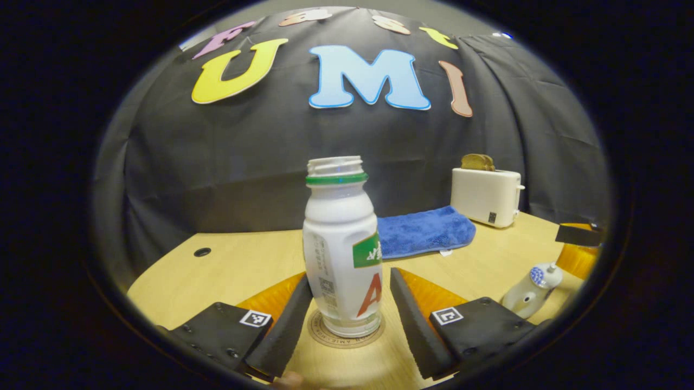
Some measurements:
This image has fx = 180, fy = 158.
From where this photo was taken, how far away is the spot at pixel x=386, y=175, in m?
0.47 meters

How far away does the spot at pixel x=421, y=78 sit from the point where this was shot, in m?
0.42 meters

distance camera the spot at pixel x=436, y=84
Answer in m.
0.43 meters

